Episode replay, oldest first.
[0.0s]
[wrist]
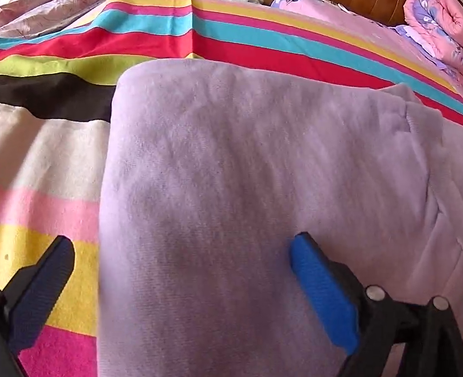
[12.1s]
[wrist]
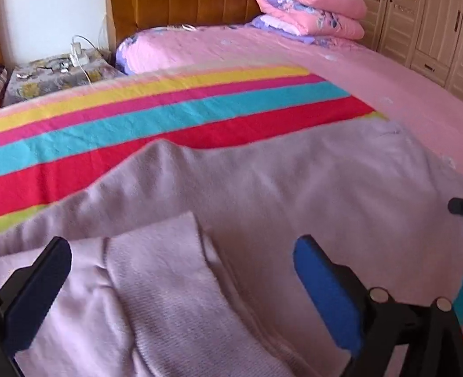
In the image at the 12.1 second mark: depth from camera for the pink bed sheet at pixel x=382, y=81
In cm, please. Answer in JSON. {"value_cm": 97.9}
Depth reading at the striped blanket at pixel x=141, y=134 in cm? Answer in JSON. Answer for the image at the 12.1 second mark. {"value_cm": 30.4}
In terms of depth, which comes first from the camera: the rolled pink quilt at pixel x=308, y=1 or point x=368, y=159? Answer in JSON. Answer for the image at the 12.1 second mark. {"value": "point x=368, y=159"}
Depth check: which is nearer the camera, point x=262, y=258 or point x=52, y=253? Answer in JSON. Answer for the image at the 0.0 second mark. {"value": "point x=52, y=253"}
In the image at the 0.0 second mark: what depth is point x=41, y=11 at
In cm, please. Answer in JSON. {"value_cm": 52.7}
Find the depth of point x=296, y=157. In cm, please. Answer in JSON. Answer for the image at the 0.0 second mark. {"value_cm": 13.8}
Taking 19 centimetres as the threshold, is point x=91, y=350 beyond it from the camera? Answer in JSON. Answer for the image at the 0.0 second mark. {"value": false}
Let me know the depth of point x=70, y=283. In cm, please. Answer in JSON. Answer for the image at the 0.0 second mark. {"value_cm": 10.5}
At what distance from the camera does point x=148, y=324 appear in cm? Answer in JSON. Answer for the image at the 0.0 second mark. {"value_cm": 8.5}
